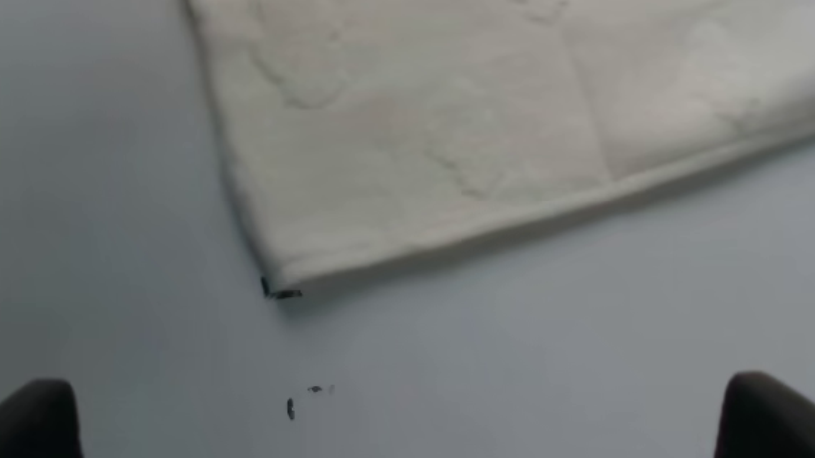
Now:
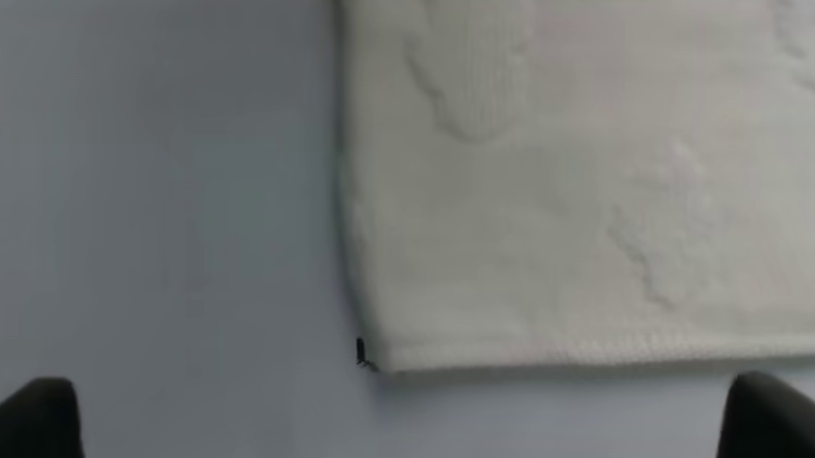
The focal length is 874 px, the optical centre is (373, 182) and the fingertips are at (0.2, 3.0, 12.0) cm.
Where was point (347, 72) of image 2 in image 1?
[212, 78]
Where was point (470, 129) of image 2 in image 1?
[310, 100]
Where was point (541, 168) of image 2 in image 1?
[366, 117]
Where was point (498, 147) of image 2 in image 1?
[332, 109]
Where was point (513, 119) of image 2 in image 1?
[340, 87]
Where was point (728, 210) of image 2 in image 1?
[505, 118]
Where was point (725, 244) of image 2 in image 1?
[508, 142]
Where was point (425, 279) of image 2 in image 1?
[298, 211]
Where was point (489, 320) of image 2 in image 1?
[352, 232]
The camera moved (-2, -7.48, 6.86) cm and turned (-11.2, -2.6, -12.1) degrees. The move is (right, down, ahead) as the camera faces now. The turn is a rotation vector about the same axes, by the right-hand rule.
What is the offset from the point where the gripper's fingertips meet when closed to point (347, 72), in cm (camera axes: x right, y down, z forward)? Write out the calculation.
In image 1: (212, 78)
Lens distortion: small
With the camera's turn undone = (212, 78) rotated by (11.2, 2.6, 12.1) degrees = (291, -128)
Shift in y = -128 - 72 = -200 px
Pixels from centre = -128 - 182 = -310 px
Depth = (focal length * move down - pixels from centre * move ahead) / shift = (874 * (-7.48) - (-310) * 6.86) / (-200) = (-6537.52 - (-2126.6)) / (-200) = -4410.92 / (-200) = 22.1 cm
Right of the camera = (x - centre x) * depth / focal length = (347 - 373) * 22.1 / 874 = -0.7 cm
Down from the camera = (y - centre y) * depth / focal length = (72 - 182) * 22.1 / 874 = -2.8 cm
Offset = (right, down, depth) - fingertips = (-0.7, -2.8, 22.1) - (0.2, 3.0, 12.0) = (-0.9, -5.8, 10.1) cm
Between the fingers? no
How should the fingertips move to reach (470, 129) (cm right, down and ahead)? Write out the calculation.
In image 1: (310, 100)
Lens distortion: small
With the camera's turn undone = (310, 100) rotated by (11.2, 2.6, 12.1) degrees = (386, -84)
Shift in y = -84 - 129 = -213 px
Pixels from centre = -84 - 182 = -266 px
Depth = (focal length * move down - pixels from centre * move ahead) / shift = (874 * (-7.48) - (-266) * 6.86) / (-213) = (-6537.52 - (-1824.76)) / (-213) = -4712.76 / (-213) = 22.1 cm
Right of the camera = (x - centre x) * depth / focal length = (470 - 373) * 22.1 / 874 = 2.5 cm
Down from the camera = (y - centre y) * depth / focal length = (129 - 182) * 22.1 / 874 = -1.3 cm
Offset = (right, down, depth) - fingertips = (2.5, -1.3, 22.1) - (0.2, 3.0, 12.0) = (2.3, -4.3, 10.1) cm
Between the fingers? no
